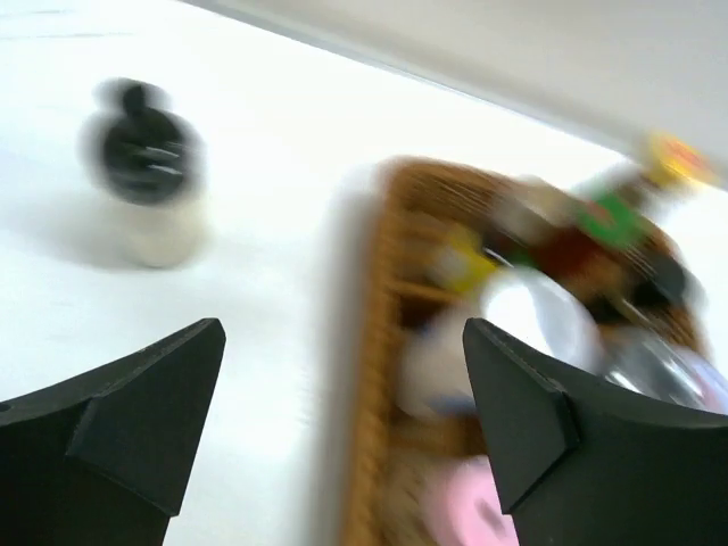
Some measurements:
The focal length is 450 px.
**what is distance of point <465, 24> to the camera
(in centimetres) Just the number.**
46.5

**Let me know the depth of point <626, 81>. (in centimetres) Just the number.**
49.2

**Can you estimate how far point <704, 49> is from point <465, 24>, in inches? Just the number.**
9.5

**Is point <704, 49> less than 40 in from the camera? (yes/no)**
yes

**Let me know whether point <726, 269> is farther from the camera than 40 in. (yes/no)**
no

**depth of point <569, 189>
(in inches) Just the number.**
19.5

